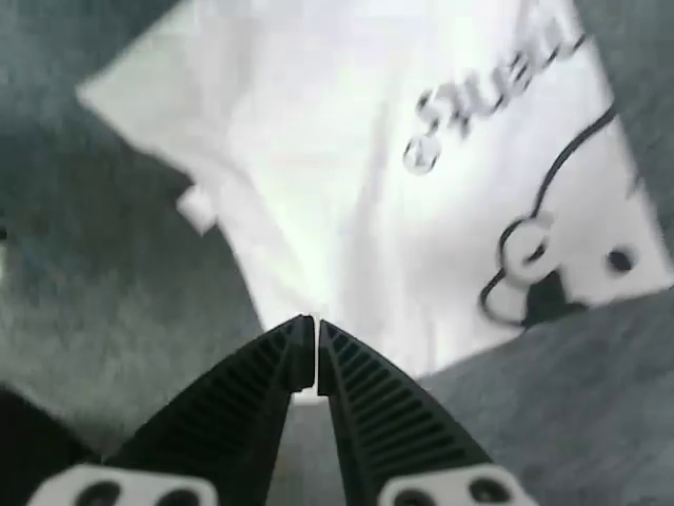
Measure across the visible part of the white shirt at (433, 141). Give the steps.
Actual size ≈ 17.4 cm
Endpoints: (195, 228), (607, 78)
Size in the image = √((607 - 195)² + (228 - 78)²) = 438 px
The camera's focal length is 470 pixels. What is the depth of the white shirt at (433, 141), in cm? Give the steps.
Depth = focal length · actual size / size in the image = 470 · 17.4 / 438 = 18.7 cm
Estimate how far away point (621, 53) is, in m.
0.178
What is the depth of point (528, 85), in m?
0.182
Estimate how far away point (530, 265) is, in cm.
21.1
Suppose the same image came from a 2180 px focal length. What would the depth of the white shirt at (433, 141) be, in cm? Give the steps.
Depth = focal length · actual size / size in the image = 2180 · 17.4 / 438 = 86.6 cm
